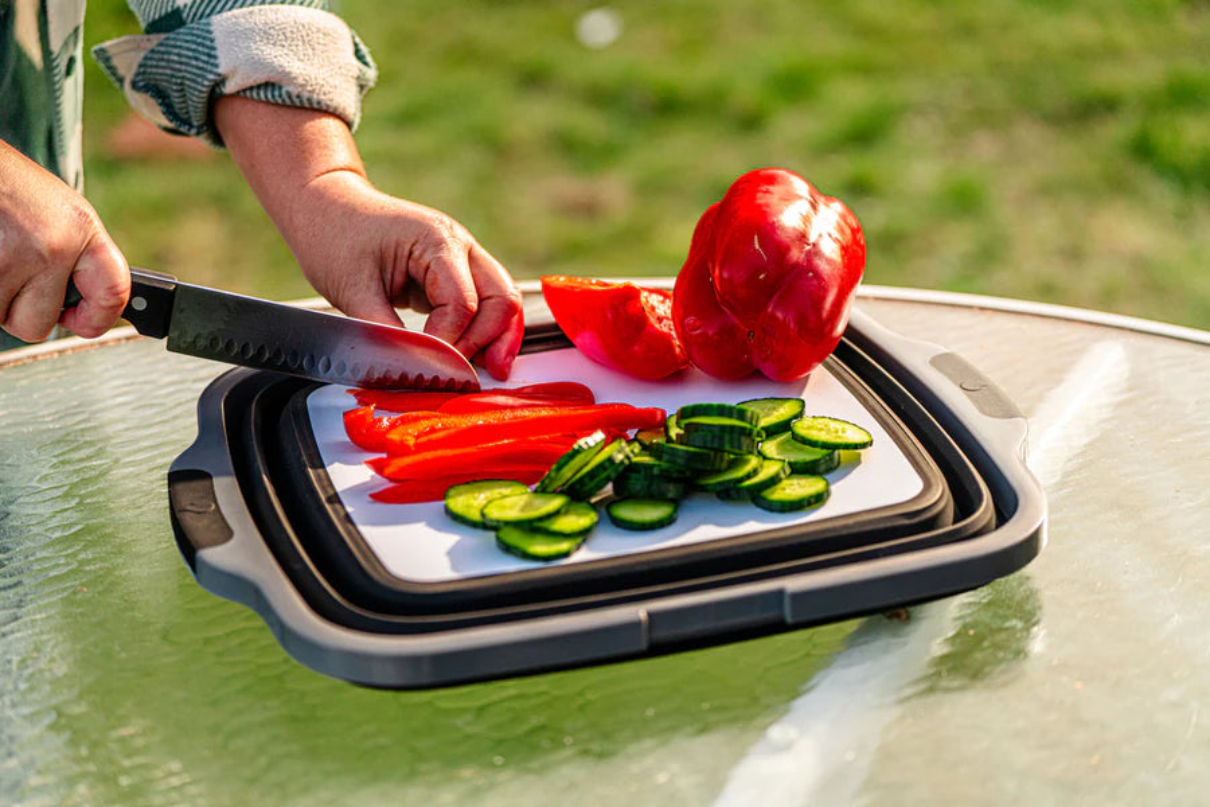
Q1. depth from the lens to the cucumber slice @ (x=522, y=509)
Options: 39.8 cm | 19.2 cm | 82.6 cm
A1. 82.6 cm

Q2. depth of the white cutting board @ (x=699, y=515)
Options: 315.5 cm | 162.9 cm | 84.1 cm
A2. 84.1 cm

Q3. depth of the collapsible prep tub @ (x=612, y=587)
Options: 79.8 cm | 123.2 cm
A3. 79.8 cm

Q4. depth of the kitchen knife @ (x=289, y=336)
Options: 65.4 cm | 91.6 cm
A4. 91.6 cm

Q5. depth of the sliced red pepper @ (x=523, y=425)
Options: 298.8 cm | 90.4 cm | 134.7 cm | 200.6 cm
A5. 90.4 cm

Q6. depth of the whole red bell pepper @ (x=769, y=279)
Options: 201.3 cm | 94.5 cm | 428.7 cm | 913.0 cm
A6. 94.5 cm

